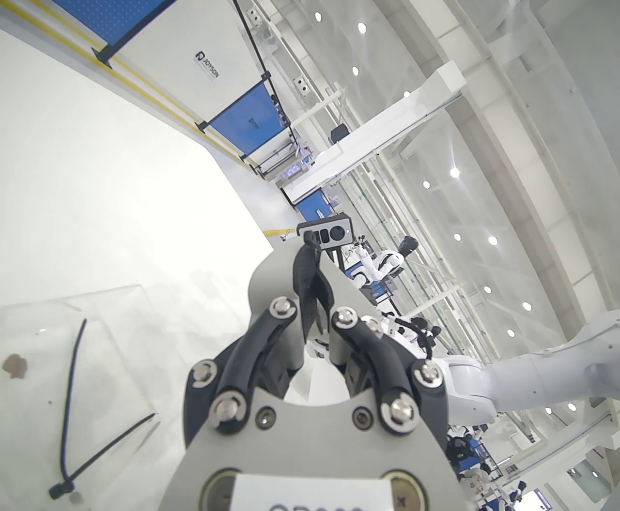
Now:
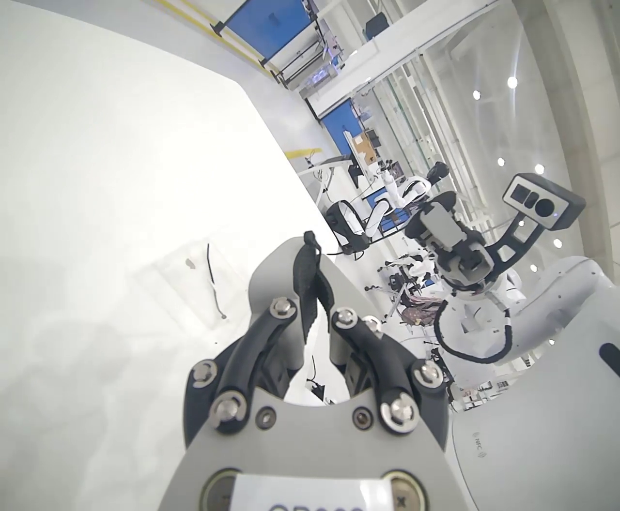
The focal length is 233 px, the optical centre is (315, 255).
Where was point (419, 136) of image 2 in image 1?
[383, 218]
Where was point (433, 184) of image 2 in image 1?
[405, 256]
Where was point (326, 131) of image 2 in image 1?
[300, 215]
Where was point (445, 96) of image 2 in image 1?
[401, 186]
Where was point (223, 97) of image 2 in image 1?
[184, 151]
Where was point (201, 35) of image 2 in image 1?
[186, 130]
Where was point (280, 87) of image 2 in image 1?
[258, 178]
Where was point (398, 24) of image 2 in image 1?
[357, 131]
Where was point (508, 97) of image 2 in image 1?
[453, 184]
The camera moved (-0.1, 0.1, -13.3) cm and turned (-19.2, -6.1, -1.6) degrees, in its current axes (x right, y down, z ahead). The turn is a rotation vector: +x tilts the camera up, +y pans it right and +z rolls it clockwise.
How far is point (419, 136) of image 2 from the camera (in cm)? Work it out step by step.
In image 1: (383, 218)
Lens distortion: small
With the camera's turn undone = (383, 218) rotated by (19.2, 6.1, 1.6) degrees = (424, 129)
Disparity in y = 129 − 136 = -7 px, too small to triangulate
Estimated depth ≈ 541.2 cm
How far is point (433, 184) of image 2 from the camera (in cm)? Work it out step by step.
In image 1: (405, 256)
Lens distortion: small
With the camera's turn undone = (405, 256) rotated by (19.2, 6.1, 1.6) degrees = (442, 176)
Disparity in x = 442 − 433 = 9 px, too small to triangulate
Estimated depth ≈ 272.8 cm
